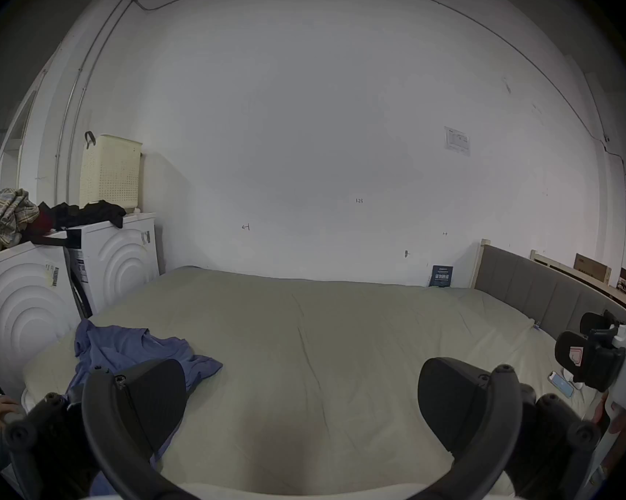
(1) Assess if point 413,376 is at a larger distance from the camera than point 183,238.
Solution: No.
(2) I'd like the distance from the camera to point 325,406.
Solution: Approximately 0.375 m.
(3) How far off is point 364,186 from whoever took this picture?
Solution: Approximately 1.139 m.
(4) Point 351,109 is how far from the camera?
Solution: Approximately 1.040 m.
